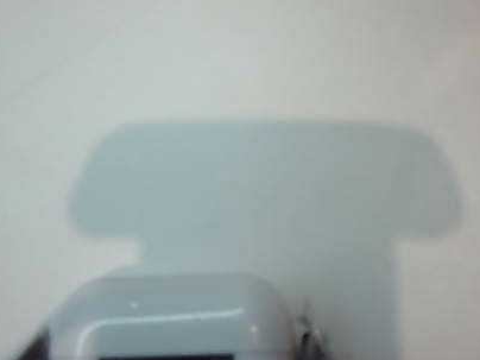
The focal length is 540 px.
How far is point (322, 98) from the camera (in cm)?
12.5
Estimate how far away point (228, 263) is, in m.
0.114
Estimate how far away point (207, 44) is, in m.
0.130
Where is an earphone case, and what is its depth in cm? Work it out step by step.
Location: (170, 358)
Edge pixels: (50, 350), (294, 350)
Apparent size = 294 - 50 = 244 px
Real size: about 3.9 cm
Distance = focal length * real size / apparent size = 540 * 3.9 / 244 = 8.6 cm
